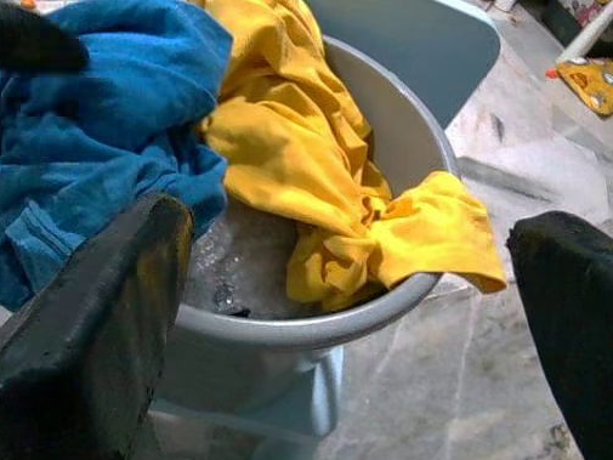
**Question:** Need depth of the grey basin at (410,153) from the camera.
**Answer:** 18.3 in

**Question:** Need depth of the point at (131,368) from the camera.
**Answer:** 2.9 in

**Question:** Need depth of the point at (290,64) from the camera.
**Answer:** 15.8 in

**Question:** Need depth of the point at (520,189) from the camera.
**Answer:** 53.7 in

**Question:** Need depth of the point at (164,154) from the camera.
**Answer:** 11.5 in

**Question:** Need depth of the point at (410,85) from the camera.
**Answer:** 21.3 in

